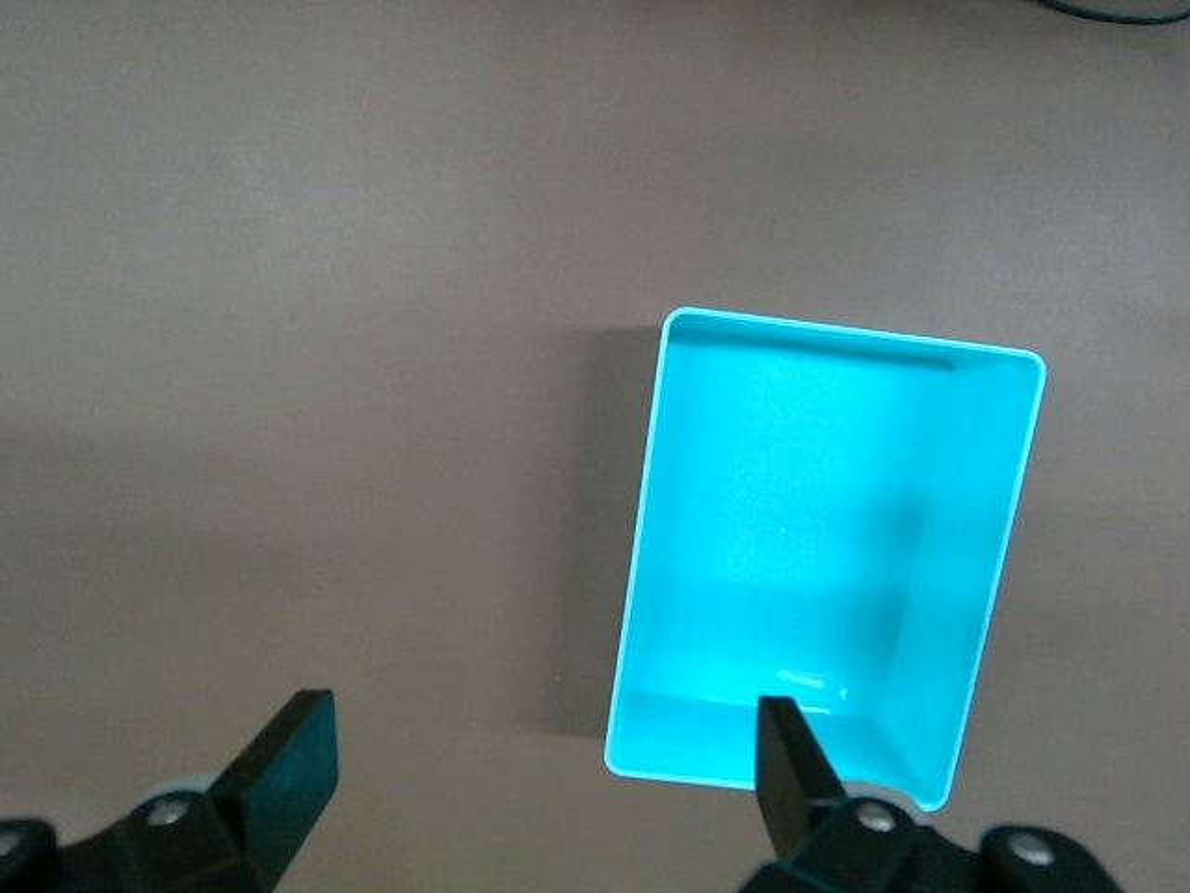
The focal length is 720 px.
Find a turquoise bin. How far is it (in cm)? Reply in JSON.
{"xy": [837, 469], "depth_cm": 56.0}
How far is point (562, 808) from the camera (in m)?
0.609
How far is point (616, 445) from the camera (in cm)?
56.2
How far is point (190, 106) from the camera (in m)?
0.530
